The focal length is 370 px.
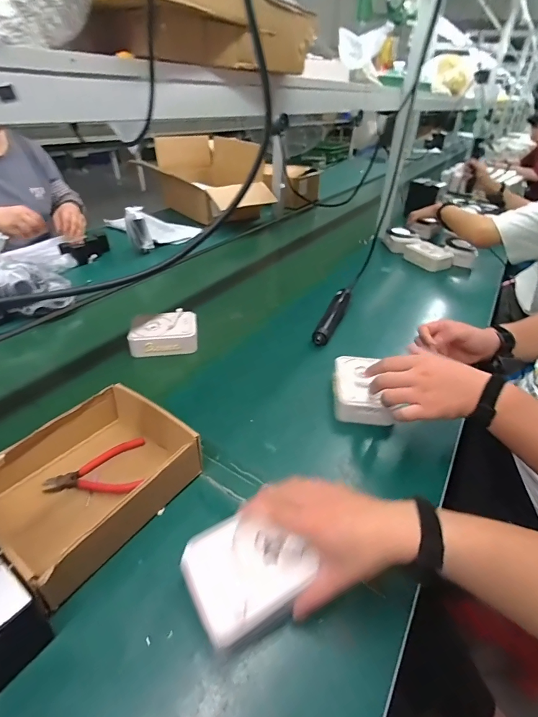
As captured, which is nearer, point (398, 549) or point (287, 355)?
point (398, 549)

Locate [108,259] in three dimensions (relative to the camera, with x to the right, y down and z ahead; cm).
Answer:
(-46.1, -28.9, 109.7)

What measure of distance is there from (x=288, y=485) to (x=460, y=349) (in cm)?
49.3

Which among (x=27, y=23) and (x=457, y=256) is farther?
(x=457, y=256)

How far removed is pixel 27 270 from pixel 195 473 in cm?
61.8

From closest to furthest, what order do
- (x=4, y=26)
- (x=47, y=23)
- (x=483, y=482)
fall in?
1. (x=4, y=26)
2. (x=47, y=23)
3. (x=483, y=482)

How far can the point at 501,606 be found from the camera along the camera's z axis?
1.126 feet

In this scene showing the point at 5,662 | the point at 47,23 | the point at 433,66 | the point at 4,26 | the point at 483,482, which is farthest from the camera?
the point at 433,66

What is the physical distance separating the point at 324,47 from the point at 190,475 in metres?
1.407

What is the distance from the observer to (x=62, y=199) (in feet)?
4.303

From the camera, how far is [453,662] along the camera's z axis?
80.6 centimetres

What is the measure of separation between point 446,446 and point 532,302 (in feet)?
2.890

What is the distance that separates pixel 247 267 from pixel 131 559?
1.261 metres

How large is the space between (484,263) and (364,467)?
883mm

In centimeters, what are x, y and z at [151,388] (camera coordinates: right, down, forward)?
(-26.3, 6.6, 85.4)

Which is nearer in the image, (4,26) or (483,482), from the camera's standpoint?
(4,26)

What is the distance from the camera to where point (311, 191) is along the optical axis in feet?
5.433

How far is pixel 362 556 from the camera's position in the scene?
0.364 meters

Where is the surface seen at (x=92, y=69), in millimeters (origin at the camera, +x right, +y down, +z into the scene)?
(-169, -278, 360)

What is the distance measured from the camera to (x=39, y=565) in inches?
16.22

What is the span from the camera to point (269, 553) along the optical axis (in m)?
0.394

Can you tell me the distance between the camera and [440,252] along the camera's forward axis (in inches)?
44.40

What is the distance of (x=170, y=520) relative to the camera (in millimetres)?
472
